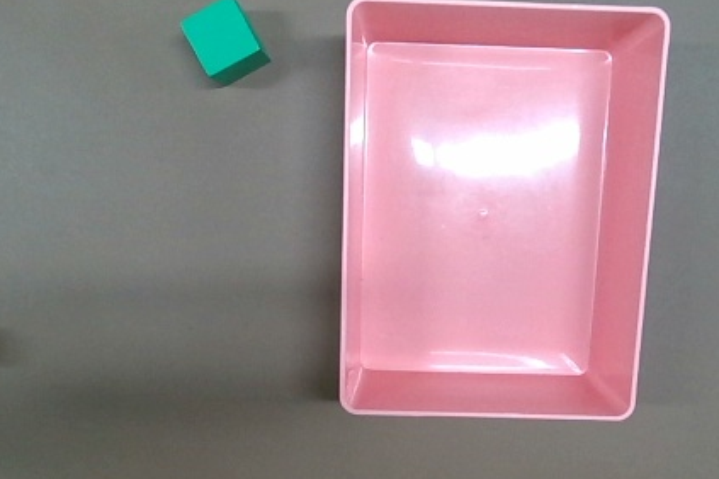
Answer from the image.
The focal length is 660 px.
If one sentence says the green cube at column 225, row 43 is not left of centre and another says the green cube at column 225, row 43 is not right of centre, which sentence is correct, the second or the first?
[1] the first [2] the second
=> [2]
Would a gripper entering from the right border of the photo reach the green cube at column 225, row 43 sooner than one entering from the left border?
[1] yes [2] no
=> [2]
